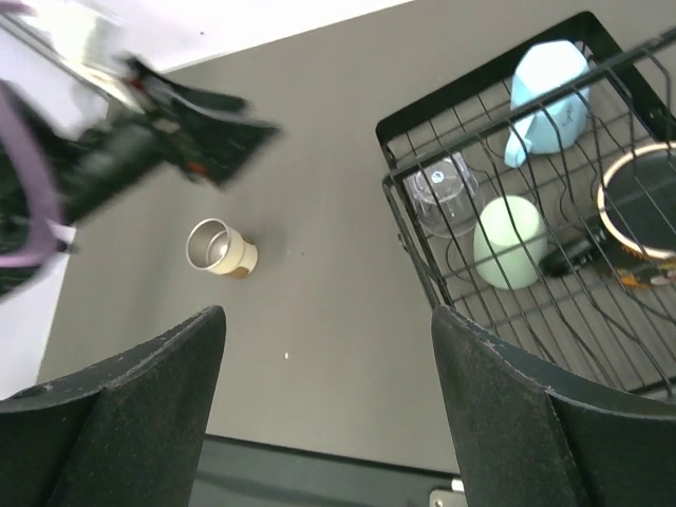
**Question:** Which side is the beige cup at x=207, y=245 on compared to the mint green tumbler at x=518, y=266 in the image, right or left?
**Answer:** Left

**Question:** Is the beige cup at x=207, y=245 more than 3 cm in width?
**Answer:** Yes

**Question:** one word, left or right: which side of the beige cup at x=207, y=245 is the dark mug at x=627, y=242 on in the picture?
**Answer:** Right

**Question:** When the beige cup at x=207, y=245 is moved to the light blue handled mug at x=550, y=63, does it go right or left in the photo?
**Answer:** Right

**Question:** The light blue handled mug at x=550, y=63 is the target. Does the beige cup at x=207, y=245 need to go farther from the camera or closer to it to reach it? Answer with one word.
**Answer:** Closer

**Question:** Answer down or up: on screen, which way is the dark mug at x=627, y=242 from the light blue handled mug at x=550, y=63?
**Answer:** Down

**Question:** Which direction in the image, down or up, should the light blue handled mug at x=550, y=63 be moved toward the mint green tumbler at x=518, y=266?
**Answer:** Down

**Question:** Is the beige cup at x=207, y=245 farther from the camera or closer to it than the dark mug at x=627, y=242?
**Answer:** Farther

